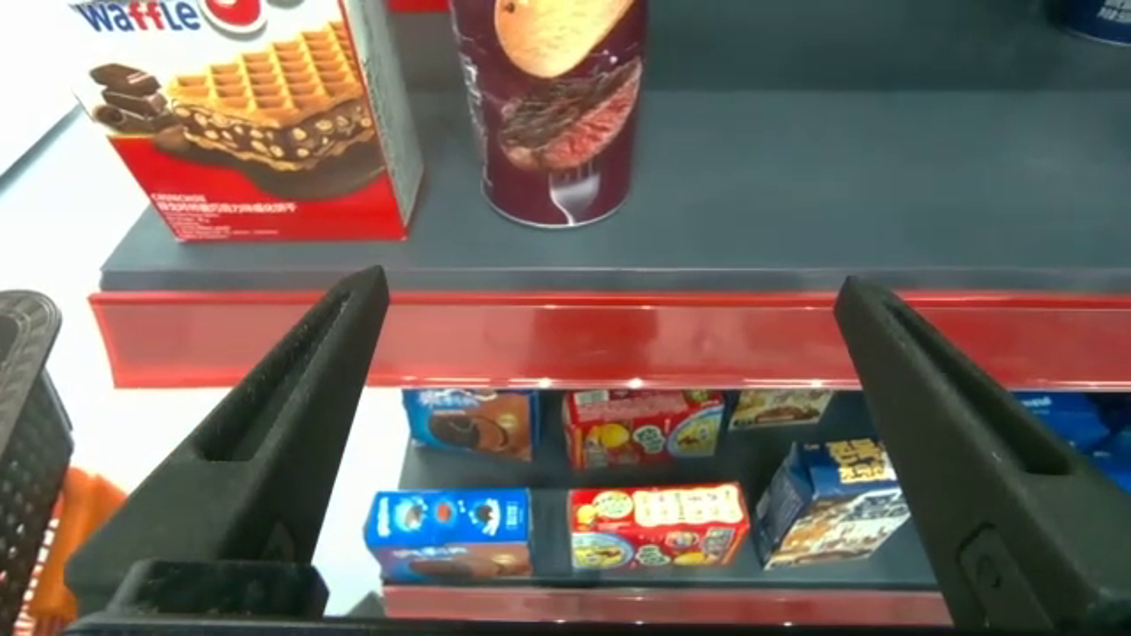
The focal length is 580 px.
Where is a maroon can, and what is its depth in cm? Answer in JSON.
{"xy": [552, 106], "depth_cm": 19.2}
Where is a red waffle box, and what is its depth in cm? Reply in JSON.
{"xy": [257, 117], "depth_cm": 18.7}
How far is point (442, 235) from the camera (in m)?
0.227
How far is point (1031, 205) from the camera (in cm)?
23.8
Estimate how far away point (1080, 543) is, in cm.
6.8
